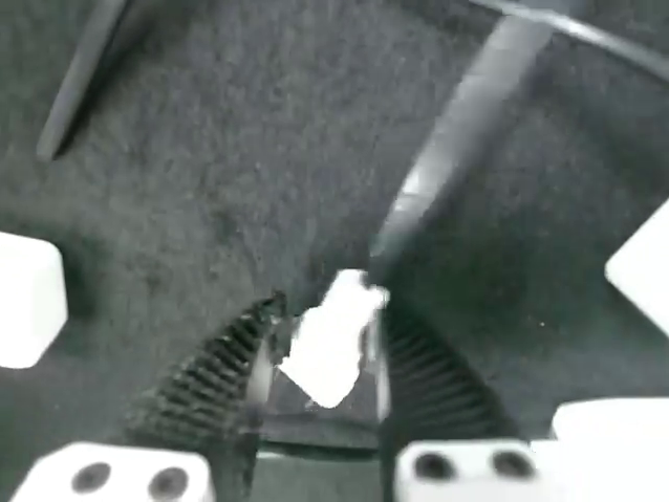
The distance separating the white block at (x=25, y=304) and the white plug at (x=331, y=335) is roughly 0.09m.
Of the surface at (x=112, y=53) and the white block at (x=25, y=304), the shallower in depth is the surface at (x=112, y=53).
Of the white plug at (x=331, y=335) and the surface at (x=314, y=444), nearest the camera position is the white plug at (x=331, y=335).
